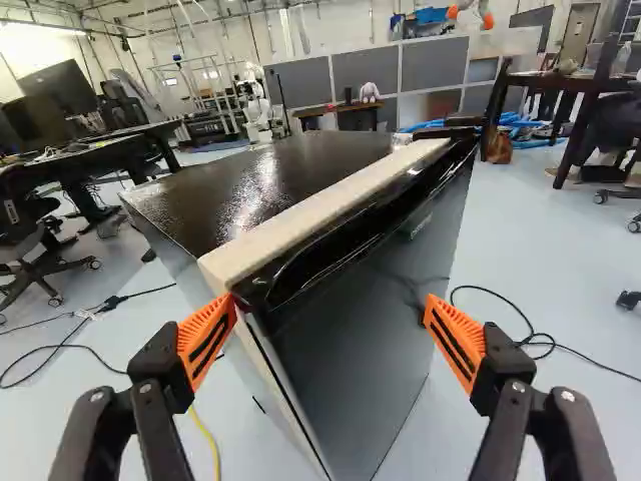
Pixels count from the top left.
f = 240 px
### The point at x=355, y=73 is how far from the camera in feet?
9.6 feet

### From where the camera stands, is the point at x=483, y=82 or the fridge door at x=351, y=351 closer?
the fridge door at x=351, y=351

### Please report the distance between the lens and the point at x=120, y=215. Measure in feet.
8.5 feet

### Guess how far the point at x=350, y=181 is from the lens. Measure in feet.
1.0 feet

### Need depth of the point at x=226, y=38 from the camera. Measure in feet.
17.4 feet

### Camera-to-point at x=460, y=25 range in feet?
9.8 feet

